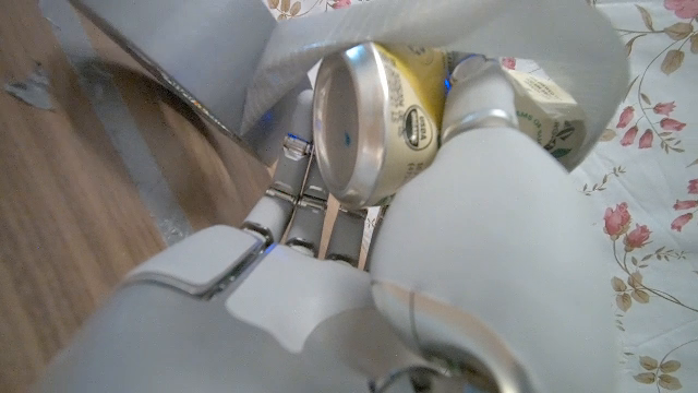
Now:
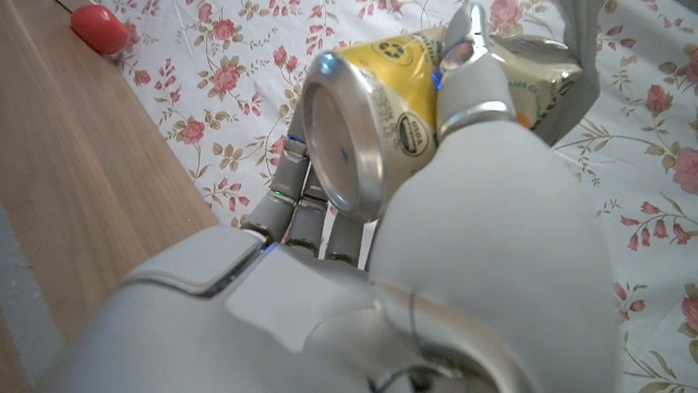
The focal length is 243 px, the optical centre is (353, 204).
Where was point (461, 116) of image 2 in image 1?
moved
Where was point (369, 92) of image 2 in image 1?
moved
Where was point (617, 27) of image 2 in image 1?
out of view
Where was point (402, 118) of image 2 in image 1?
moved
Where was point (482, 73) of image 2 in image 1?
moved
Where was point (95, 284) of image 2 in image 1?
[171, 112]
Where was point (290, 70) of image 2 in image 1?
out of view
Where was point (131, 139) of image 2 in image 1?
out of view
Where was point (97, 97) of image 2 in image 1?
out of view
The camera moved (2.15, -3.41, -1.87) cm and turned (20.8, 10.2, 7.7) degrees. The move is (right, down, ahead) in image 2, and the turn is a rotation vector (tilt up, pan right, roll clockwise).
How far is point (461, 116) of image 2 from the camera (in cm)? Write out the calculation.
Match in image 1: it moved, so can't triangulate
Depth by eye ≈ 7.7 cm
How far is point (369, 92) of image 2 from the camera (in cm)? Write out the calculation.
Match in image 1: it moved, so can't triangulate
Depth by eye ≈ 8.2 cm
